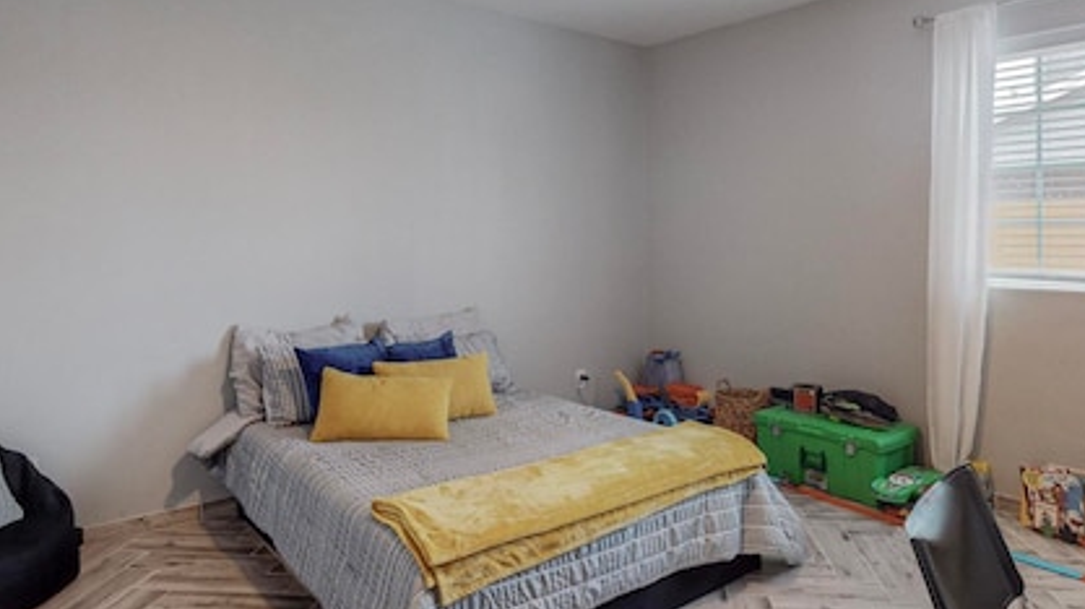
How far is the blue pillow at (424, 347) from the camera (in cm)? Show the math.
Endpoints: (383, 357), (455, 343)
True size ≈ 36.7 cm
Size in the image = √((455 − 383)² + (357 − 343)²) = 73 px
Focal length ≈ 720 px
Distance from the camera = focal length × true size / size in the image = 720 × 36.7 / 73 = 362.0 cm
